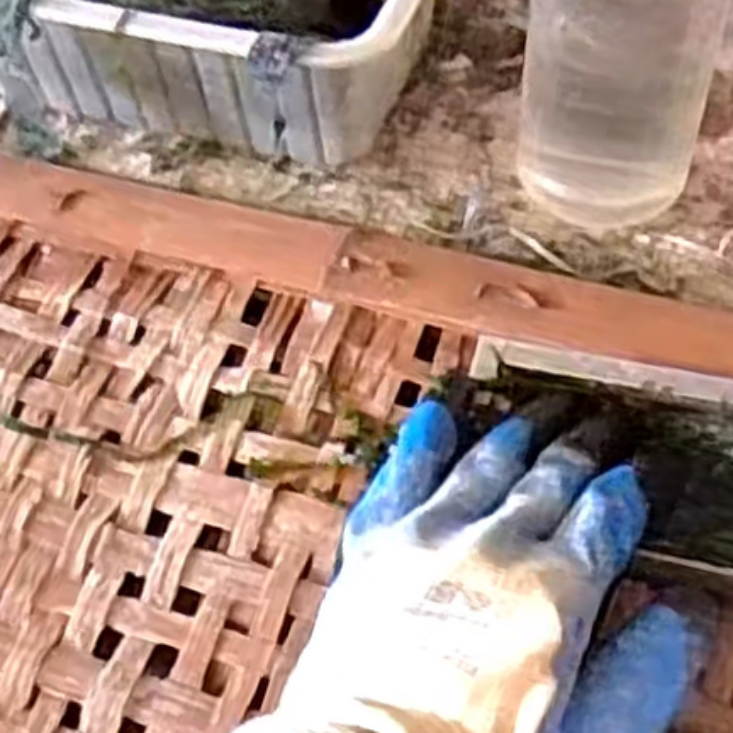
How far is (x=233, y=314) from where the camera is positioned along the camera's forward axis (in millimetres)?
491

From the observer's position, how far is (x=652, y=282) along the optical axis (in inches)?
21.03

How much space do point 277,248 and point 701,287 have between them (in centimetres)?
20.2

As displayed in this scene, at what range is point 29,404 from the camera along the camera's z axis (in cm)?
47.9

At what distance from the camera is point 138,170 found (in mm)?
602

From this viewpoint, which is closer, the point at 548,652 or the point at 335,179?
the point at 548,652

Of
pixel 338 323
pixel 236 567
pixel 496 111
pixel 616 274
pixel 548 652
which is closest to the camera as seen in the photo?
pixel 548 652

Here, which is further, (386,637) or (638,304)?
(638,304)

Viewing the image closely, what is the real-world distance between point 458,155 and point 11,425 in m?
0.269

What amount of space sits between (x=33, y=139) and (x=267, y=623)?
324 mm

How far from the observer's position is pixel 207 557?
1.420 feet

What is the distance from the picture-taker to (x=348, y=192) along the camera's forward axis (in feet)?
1.900

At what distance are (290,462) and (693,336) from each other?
164 mm

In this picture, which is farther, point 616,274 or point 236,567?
point 616,274

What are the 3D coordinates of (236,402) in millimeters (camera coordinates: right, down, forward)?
(-53, 15, 465)

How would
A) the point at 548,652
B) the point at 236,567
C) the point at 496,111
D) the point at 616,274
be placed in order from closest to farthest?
1. the point at 548,652
2. the point at 236,567
3. the point at 616,274
4. the point at 496,111

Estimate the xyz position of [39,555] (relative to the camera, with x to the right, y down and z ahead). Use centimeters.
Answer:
(-12.9, 7.5, 44.7)

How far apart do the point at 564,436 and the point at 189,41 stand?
280mm

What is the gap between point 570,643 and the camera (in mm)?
332

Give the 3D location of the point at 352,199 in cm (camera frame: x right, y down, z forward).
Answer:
(-0.7, -8.4, 57.7)

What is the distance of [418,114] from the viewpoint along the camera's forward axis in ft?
2.042

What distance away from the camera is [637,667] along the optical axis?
345mm

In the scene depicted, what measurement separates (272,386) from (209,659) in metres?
0.114
